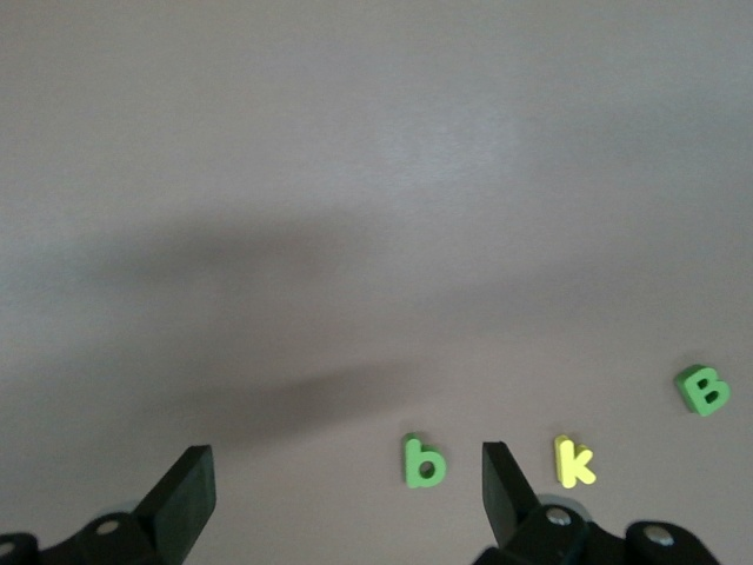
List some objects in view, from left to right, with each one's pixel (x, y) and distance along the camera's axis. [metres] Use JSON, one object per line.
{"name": "green lowercase letter b", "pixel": [425, 466], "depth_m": 0.284}
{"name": "yellow letter k", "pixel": [572, 460], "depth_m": 0.287}
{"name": "green lowercase letter b", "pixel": [700, 386], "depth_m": 0.292}

